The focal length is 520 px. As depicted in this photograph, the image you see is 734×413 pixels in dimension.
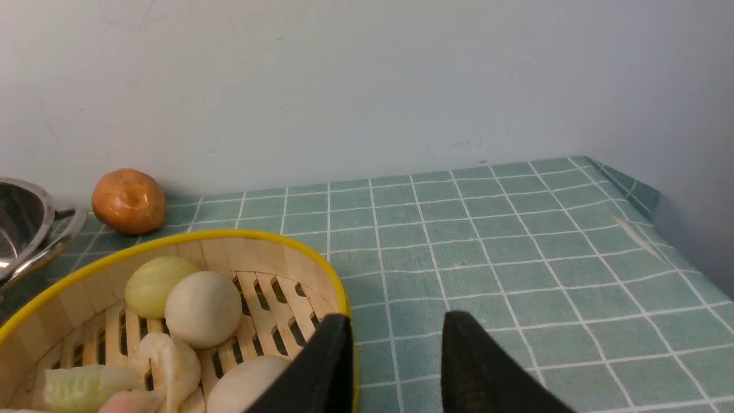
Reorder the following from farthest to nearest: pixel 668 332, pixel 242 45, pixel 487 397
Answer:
1. pixel 242 45
2. pixel 668 332
3. pixel 487 397

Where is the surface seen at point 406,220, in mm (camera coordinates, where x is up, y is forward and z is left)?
(-5, 522, -28)

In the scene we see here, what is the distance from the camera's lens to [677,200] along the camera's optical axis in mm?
661

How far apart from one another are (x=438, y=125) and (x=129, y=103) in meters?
0.327

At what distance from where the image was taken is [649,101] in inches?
23.01

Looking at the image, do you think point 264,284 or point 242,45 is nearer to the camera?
point 264,284

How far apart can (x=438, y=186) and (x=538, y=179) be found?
111mm

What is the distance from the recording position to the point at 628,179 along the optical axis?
0.624 metres

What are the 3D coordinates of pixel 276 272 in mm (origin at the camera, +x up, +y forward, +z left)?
(-45, 410, 80)

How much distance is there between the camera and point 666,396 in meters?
0.320

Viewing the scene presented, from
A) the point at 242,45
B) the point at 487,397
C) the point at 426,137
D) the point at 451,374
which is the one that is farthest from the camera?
the point at 426,137

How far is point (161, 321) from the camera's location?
0.379m

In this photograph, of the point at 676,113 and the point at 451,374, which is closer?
the point at 451,374

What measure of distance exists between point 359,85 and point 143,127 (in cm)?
23.4

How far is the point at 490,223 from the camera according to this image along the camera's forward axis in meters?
0.506

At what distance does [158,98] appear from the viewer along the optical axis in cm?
54.0

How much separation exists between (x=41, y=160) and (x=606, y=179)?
2.064ft

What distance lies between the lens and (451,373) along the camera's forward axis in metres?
0.106

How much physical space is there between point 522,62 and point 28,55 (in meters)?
0.493

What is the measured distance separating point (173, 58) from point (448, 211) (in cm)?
31.5

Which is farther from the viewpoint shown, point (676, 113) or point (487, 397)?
point (676, 113)

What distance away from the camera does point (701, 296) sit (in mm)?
394

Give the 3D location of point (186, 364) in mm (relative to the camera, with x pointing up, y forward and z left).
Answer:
(-92, 323, 119)
